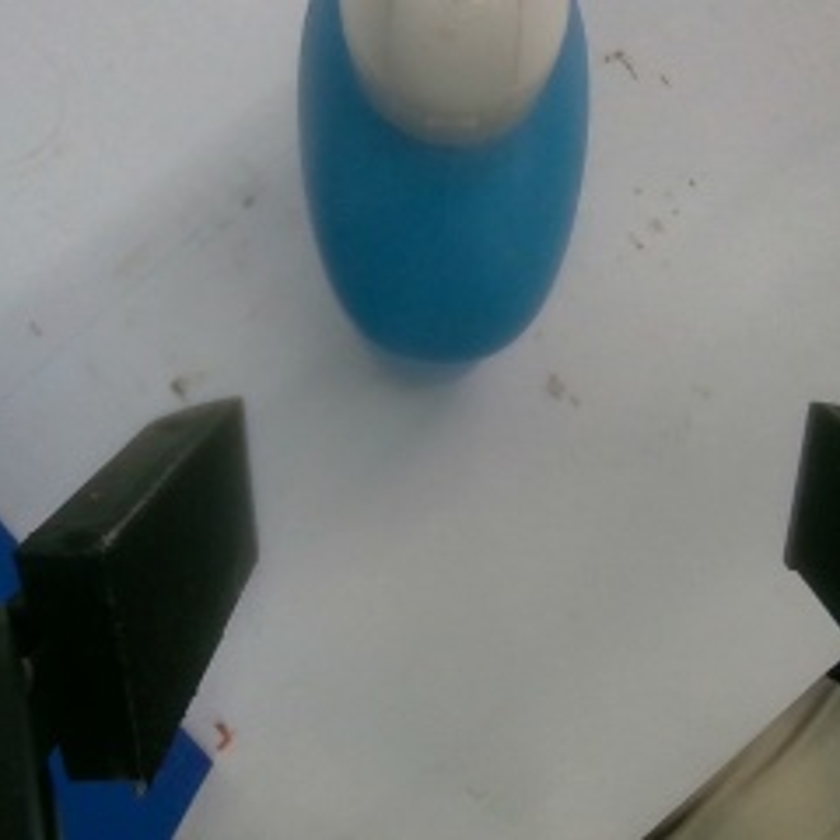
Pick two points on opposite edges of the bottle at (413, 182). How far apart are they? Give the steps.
Actual size ≈ 4.9 cm
Opposite edges: (306, 182), (579, 182)
Size in the image = 579 - 306 = 273 px
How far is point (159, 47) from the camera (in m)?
0.284
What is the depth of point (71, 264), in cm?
28.4
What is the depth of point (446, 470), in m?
0.295
